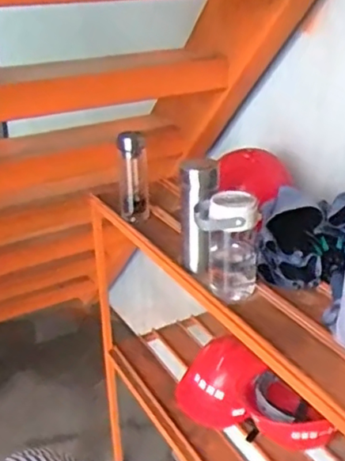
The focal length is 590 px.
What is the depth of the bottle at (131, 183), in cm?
133.3
